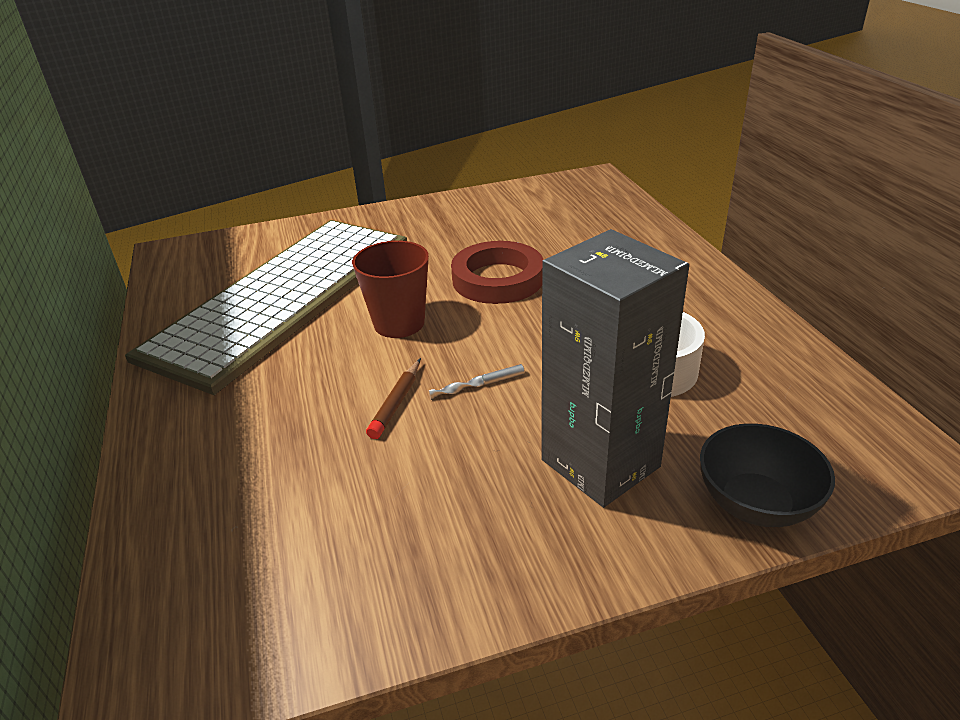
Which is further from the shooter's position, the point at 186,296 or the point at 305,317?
the point at 186,296

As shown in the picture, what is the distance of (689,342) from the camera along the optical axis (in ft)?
2.420

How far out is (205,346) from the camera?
2.596 feet

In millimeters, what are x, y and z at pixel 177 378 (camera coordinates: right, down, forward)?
(-316, 19, 762)

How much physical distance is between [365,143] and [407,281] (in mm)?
1587

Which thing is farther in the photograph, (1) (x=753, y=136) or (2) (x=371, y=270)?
(1) (x=753, y=136)

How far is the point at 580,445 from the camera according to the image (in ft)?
1.935

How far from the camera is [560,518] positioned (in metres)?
0.595

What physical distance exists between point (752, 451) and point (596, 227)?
1.545 ft

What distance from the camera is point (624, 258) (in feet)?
1.721

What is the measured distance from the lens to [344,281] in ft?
2.929

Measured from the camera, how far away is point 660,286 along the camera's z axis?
50.5 centimetres

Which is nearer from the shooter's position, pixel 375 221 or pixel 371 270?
pixel 371 270

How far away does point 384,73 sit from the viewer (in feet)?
10.465

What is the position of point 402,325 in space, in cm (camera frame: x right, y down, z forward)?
(-8.5, -3.8, 80.2)

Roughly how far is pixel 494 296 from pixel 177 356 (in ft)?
1.165

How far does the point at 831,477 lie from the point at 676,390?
176 mm
